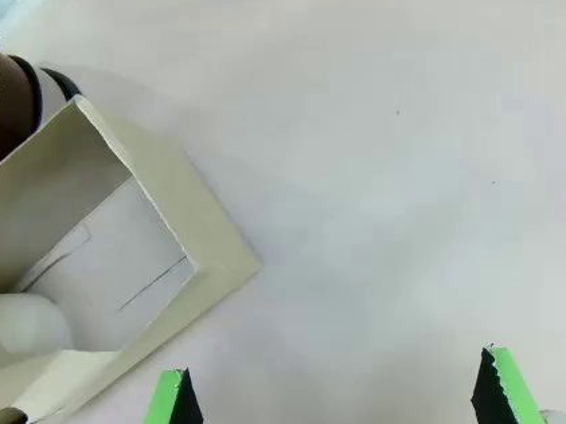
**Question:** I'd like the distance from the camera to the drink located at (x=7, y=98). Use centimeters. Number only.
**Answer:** 21.8

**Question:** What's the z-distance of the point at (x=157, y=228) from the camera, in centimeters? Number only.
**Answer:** 26.0

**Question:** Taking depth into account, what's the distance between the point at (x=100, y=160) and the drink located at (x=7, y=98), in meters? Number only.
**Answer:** 0.062

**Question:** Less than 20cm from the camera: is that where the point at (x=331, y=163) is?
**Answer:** no

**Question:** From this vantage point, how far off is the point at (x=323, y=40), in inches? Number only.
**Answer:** 10.1

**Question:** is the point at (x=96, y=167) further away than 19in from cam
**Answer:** no

